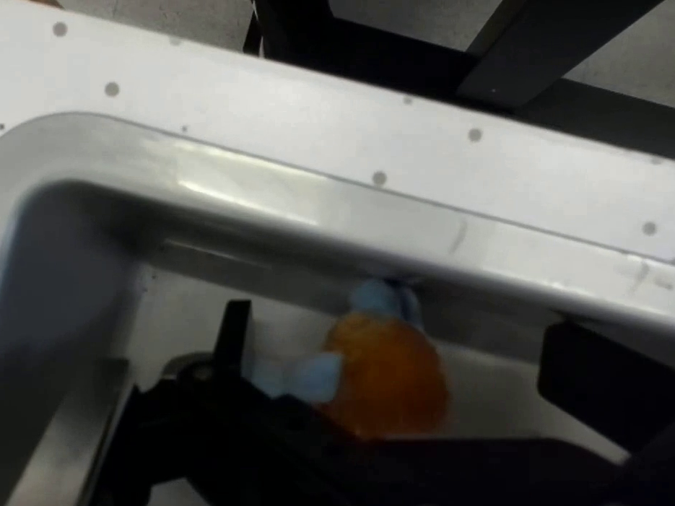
Q1. how far the spot at pixel (159, 157) from the toy at pixel (390, 379)
A rough figure will do.
A1. Approximately 8cm

Q2. Would you say the toy at pixel (390, 379) or the spot at pixel (159, 157) is farther from the camera?
A2. The toy at pixel (390, 379)

Q3. Could you estimate how far the spot at pixel (167, 300) is from the camera? A rough figure will do.
A3. Approximately 18cm

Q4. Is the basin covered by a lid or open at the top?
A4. The basin is open at the top.

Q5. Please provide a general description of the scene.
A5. A blurry, rounded orange object with pale blue parts lies in a basin resembling a sink. Dark gripper parts extend across the lower portion of the view. A pale surface with scattered dots borders the basin, and a dark frame and the floor are visible beyond it.

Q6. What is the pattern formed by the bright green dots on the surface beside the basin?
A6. The dots are grey, not green, and are scattered.

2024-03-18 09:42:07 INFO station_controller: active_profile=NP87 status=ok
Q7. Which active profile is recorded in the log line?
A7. The recorded active profile is NP87.

